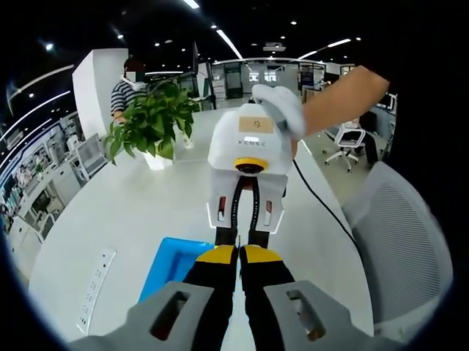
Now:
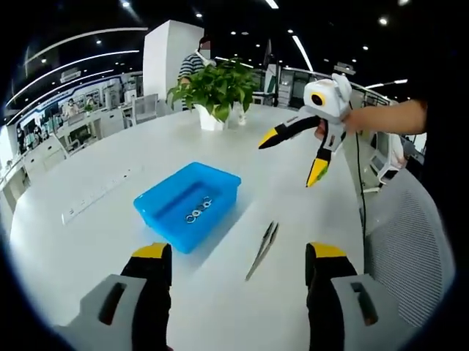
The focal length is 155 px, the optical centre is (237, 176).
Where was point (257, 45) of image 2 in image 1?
[183, 50]
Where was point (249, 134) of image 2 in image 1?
[200, 158]
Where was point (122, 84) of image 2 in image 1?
[63, 130]
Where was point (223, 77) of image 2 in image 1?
[155, 111]
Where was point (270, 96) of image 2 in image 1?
[207, 98]
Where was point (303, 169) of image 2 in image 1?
hidden
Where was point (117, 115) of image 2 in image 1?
[66, 170]
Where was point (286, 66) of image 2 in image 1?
[215, 62]
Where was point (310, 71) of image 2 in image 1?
[239, 59]
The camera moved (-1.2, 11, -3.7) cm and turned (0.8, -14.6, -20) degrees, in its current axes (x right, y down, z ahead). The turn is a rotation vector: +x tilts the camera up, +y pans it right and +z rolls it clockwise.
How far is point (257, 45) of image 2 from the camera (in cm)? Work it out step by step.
In image 1: (183, 50)
Lens distortion: too large to triangulate
Estimated depth ~ 366.9 cm
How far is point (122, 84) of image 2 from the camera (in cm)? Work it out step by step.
In image 1: (63, 130)
Lens distortion: too large to triangulate
Estimated depth ~ 355.6 cm
